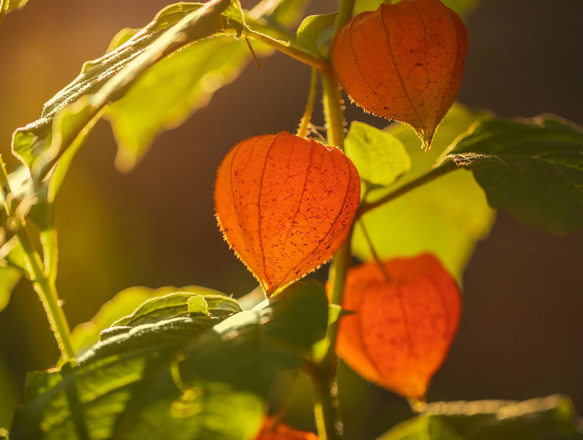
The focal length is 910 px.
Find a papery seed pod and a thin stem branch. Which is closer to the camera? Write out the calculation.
Papery seed pod: at (284, 204), depth ≈ 25.0 cm
Thin stem branch: at (46, 293), depth ≈ 29.3 cm
Compare the depths: 25.0 < 29.3
Closer: papery seed pod
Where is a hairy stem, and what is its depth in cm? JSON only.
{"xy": [335, 285], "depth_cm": 28.7}
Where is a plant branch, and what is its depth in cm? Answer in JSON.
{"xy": [283, 48], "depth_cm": 26.8}
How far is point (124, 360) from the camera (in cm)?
23.3
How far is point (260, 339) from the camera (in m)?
0.221
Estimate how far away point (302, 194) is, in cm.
24.9
